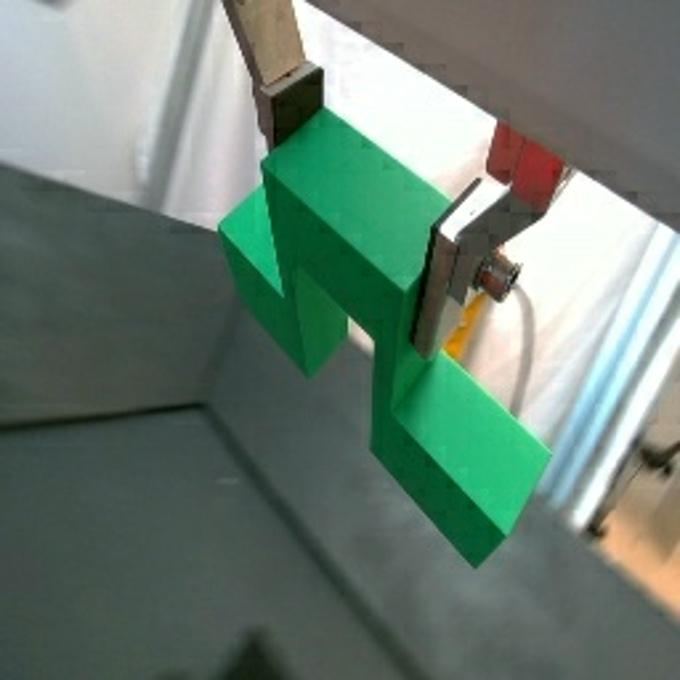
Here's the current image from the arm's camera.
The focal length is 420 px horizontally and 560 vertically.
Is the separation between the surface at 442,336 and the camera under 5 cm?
No
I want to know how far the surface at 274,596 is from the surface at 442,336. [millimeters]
Around 356 mm.
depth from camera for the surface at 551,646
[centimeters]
Maybe 40.4 cm.
